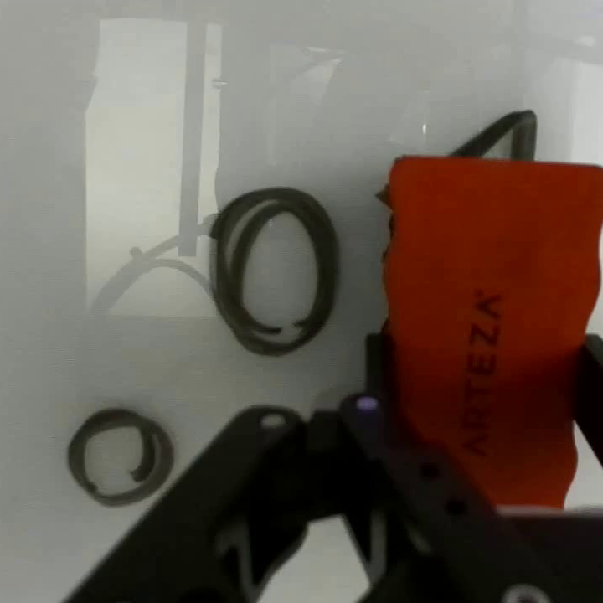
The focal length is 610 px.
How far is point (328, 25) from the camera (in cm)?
18.3
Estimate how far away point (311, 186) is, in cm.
19.0
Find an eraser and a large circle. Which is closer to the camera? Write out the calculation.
Eraser: pixel (507, 277), depth ≈ 15.2 cm
Large circle: pixel (327, 260), depth ≈ 19.2 cm
Compare the depths: 15.2 < 19.2
Closer: eraser
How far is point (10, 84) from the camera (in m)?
0.18
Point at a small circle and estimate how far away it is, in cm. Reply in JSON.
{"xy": [77, 459], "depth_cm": 20.0}
